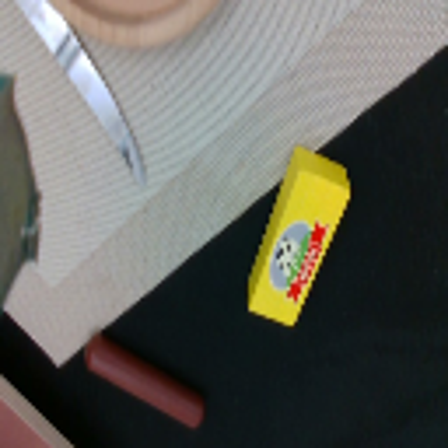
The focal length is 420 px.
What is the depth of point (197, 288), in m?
0.31
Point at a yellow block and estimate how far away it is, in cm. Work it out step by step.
Pixel: (313, 197)
Endpoints: (270, 227), (326, 248)
Apparent size = sqrt((326 - 270)^2 + (248 - 227)^2) = 60 px
Physical size: about 3.7 cm
Distance = focal length * physical size / apparent size = 420 * 3.7 / 60 = 25.9 cm
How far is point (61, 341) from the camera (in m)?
0.34
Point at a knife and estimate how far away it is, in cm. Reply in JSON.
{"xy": [50, 22], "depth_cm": 23.4}
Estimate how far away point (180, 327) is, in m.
0.33
